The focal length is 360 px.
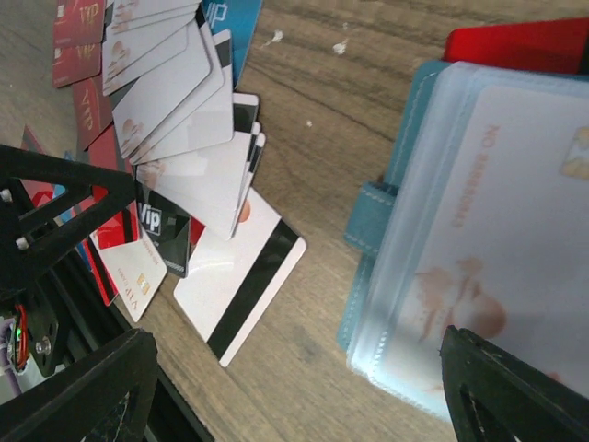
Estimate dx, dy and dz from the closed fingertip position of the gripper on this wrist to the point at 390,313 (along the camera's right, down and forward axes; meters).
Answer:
(0.028, -0.007, 0.013)

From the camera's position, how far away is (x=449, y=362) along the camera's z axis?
92mm

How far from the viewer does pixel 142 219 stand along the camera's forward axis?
8.68 inches

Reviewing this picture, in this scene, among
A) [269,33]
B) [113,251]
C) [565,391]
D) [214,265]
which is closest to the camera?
[565,391]

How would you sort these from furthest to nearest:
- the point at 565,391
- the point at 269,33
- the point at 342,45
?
1. the point at 269,33
2. the point at 342,45
3. the point at 565,391

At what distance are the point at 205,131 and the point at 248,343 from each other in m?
0.11

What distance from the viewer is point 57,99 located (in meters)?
0.29

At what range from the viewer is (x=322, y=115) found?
0.14m

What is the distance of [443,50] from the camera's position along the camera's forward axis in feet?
0.38

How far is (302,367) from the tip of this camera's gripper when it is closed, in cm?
6.6

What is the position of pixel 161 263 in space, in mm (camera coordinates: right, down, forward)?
(-77, 25, 209)

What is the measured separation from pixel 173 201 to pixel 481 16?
160 mm

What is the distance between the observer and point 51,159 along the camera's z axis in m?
0.17

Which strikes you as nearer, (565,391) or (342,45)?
(565,391)

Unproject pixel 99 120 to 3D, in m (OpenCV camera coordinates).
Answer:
(-0.132, -0.069, 0.243)

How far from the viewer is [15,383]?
1.194ft

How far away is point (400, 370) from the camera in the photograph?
10.8cm

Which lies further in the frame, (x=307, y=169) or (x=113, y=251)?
(x=113, y=251)

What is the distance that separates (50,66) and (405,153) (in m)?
0.32

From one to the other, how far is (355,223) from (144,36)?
0.17 meters

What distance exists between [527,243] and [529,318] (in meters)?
0.02

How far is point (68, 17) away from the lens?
266mm

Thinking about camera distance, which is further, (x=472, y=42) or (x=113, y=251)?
(x=113, y=251)

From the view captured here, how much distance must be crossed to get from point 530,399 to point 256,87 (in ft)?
0.48

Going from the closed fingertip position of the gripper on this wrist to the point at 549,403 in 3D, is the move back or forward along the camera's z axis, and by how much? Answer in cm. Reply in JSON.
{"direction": "back", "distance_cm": 3.7}

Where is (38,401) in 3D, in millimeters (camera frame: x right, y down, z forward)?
(-42, 30, 58)

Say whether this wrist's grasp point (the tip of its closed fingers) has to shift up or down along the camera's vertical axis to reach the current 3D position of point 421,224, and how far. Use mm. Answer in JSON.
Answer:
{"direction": "up", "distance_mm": 34}
